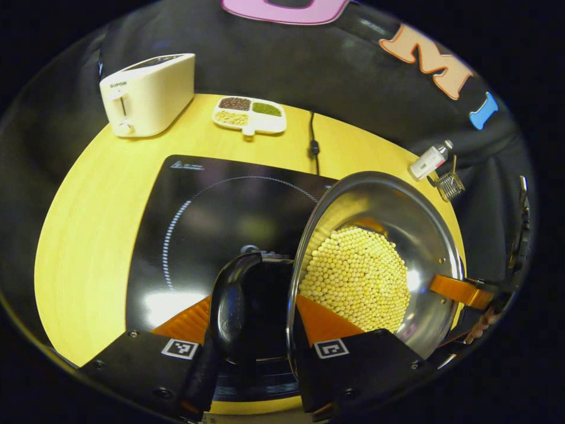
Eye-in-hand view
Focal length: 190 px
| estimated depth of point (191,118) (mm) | 315 |
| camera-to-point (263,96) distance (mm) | 427 |
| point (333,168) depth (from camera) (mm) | 359 |
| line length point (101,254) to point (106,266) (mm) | 19 |
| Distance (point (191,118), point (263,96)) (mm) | 228 |
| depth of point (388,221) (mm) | 210 |
